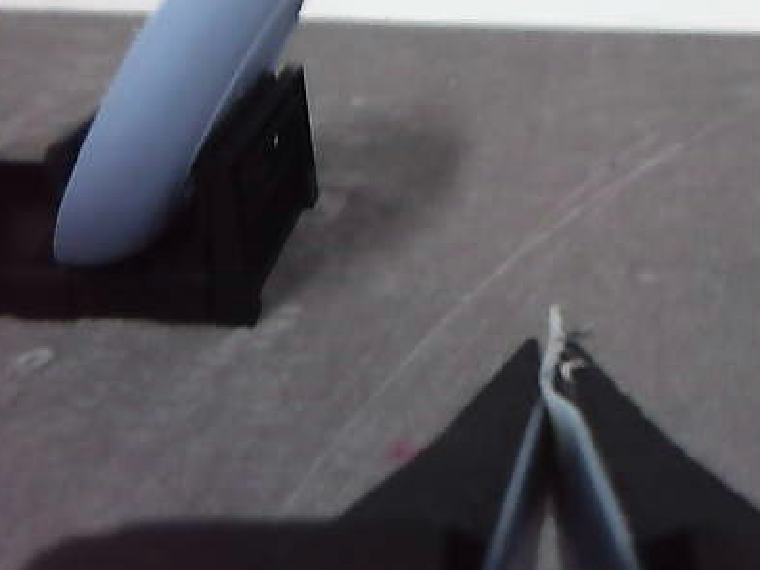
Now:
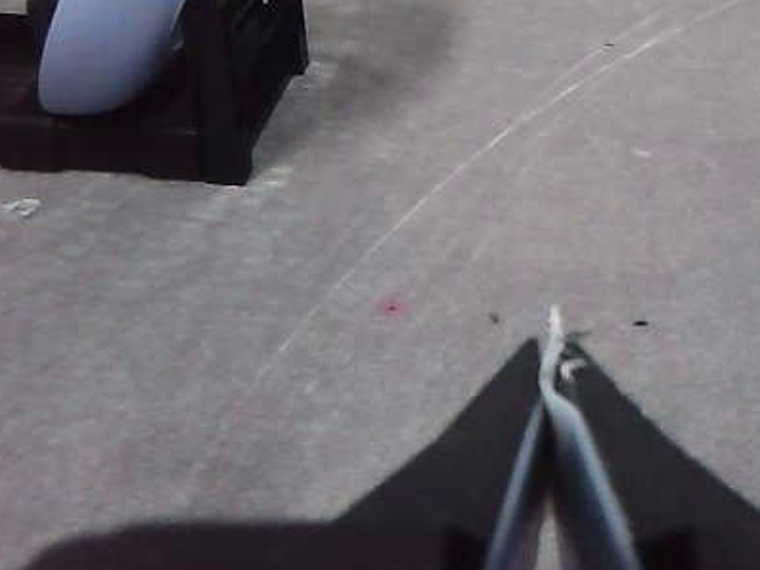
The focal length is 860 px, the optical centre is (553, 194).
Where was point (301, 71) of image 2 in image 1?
[310, 206]
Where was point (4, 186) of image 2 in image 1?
[19, 337]
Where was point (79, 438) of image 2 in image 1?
out of view
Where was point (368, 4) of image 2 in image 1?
[376, 134]
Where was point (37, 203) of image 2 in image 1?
[50, 354]
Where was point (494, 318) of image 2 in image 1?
hidden
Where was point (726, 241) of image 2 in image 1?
[735, 369]
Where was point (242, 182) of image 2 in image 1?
[251, 324]
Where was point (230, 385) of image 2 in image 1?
hidden
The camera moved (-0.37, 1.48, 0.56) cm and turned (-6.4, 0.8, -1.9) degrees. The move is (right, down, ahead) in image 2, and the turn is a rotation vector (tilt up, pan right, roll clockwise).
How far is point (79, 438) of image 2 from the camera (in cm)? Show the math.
Match in image 1: out of view, so can't triangulate
Depth ≈ 25.2 cm
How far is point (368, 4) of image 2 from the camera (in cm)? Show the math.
Match in image 1: (376, 134)
Lens distortion: small
Without the rotation = (376, 134) rotated by (6.4, -0.8, 1.9) degrees = (364, 30)
Disparity in y = 30 - 4 = 26 px
Pixels from centre = 30 - 194 = -164 px
Depth = (focal length * move down - pixels from centre * move ahead) / disparity = (860 * 1.48 - (-164) * 0.56) / 26 = (1272.8 - (-91.84)) / 26 = 1364.64 / 26 = 52.5 cm
